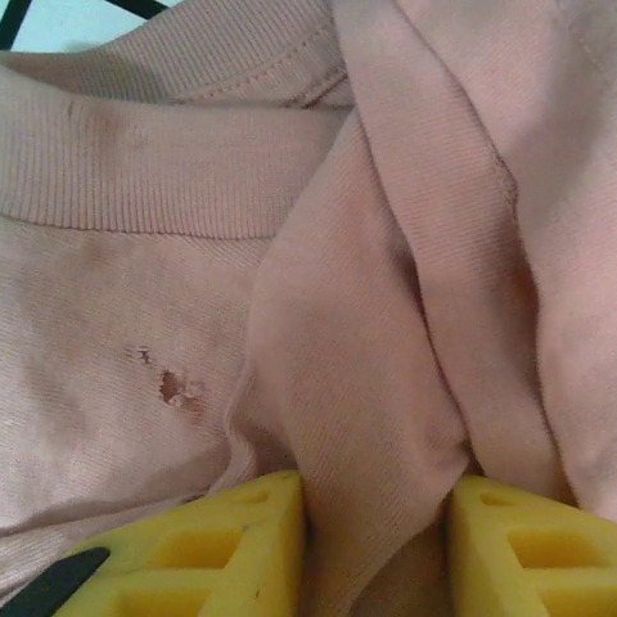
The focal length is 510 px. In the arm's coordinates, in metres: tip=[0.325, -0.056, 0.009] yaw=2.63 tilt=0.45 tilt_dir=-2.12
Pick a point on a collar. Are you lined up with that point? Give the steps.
Collar: at (151, 167)
Where the gripper would land: (374, 496)
Offset right in the picture ≈ -0.041 m
Offset up in the picture ≈ 0.061 m
Picture right, in the arm's axes = (cos(yaw), sin(yaw)) = (cos(2.63), sin(2.63)) = (-0.872, 0.490)
Picture up, in the arm's axes = (-sin(yaw), cos(yaw)) = (-0.490, -0.872)
Move = offset right × picture right + offset up × picture up = -0.041 × (-0.872, 0.490) + 0.061 × (-0.490, -0.872) = (0.006, -0.073) m
New position = tip + move = (0.325, -0.056) + (0.006, -0.073) = (0.331, -0.129) m
Distance to move = √(0.006² + (-0.073)²) = 0.073 m
Lined up (within 0.02 m)? 0.073 ≥ 0.02, so no
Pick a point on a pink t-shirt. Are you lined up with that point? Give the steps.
Pink t-shirt: at (369, 386)
Where the gripper would land: (374, 496)
Offset right in the picture ≈ -0.001 m
Offset up in the picture ≈ 0.021 m
Picture right, in the arm's axes = (cos(yaw), sin(yaw)) = (cos(2.63), sin(2.63)) = (-0.872, 0.490)
Picture up, in the arm's axes = (-sin(yaw), cos(yaw)) = (-0.490, -0.872)
Move = offset right × picture right + offset up × picture up = -0.001 × (-0.872, 0.490) + 0.021 × (-0.490, -0.872) = (-0.009, -0.019) m
New position = tip + move = (0.325, -0.056) + (-0.009, -0.019) = (0.316, -0.075) m
Distance to move = √((-0.009)² + (-0.019)²) = 0.021 m
Lined up (within 0.02 m)? 0.021 ≥ 0.02, so no
